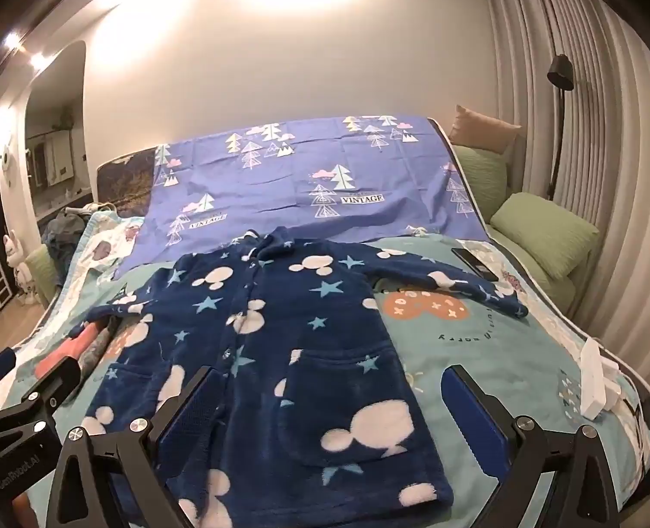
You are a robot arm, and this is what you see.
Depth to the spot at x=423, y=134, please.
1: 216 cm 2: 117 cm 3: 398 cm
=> 2: 117 cm
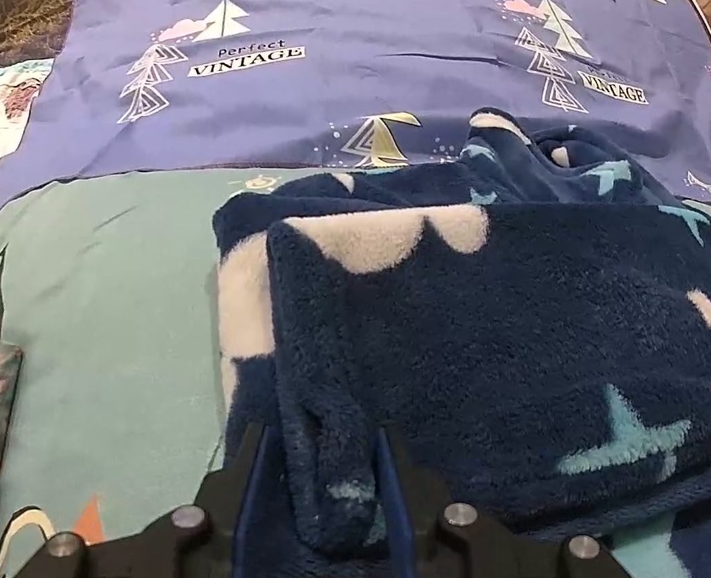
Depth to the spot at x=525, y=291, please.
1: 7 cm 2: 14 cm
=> 2: 14 cm
